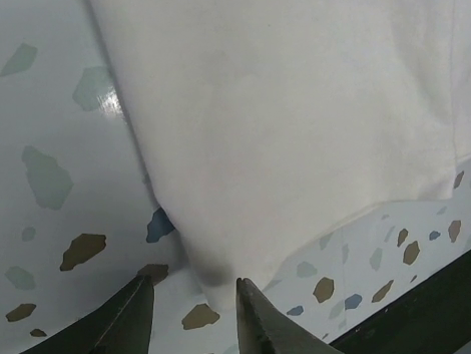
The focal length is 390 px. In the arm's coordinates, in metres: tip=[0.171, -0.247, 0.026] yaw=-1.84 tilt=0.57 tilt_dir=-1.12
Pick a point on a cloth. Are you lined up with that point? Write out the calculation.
Cloth: pixel (289, 105)
Spot straight below the gripper: (176, 259)
Gap right in the picture: about 0.050 m
Gap up in the picture: about 0.059 m
Picture right, in the arm's axes = (cos(yaw), sin(yaw)) = (cos(-1.84), sin(-1.84)) = (-0.266, -0.964)
Picture up, in the arm's axes = (-sin(yaw), cos(yaw)) = (0.964, -0.266)
Move = gap right * picture right + gap up * picture up = 0.050 * (-0.266, -0.964) + 0.059 * (0.964, -0.266) = (0.044, -0.064) m
New position = tip + move = (0.171, -0.247) + (0.044, -0.064) = (0.215, -0.311) m
Distance to move = sqrt(0.044^2 + (-0.064)^2) = 0.078 m
Lined up (within 0.02 m)? 0.078 >= 0.02, so no
